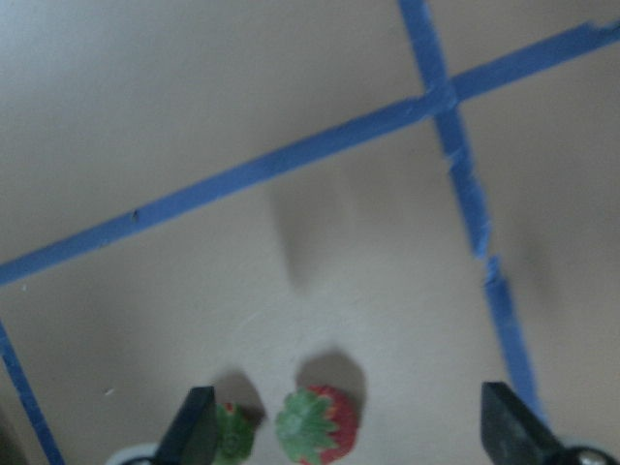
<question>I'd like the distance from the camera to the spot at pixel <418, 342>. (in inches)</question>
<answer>7.2</answer>
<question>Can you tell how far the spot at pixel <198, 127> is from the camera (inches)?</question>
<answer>7.3</answer>
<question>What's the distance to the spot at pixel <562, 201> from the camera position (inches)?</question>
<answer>6.5</answer>
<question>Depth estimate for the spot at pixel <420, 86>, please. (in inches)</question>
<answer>6.6</answer>
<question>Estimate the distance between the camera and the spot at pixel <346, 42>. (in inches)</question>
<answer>6.7</answer>
